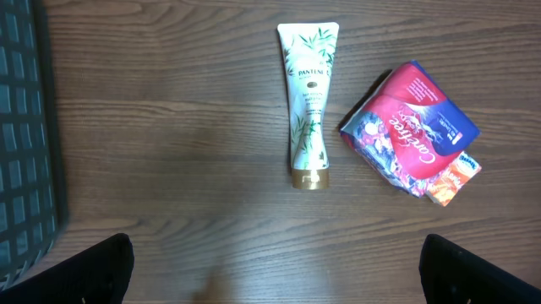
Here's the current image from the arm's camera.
The red-and-purple snack packet, as compared with the Pantene tube, is found further to the right in the image.
Measured against the orange box near x=465, y=167, the Pantene tube falls to the left in the image.
The red-and-purple snack packet is the target; the vertical direction the Pantene tube needs to travel in the image is down.
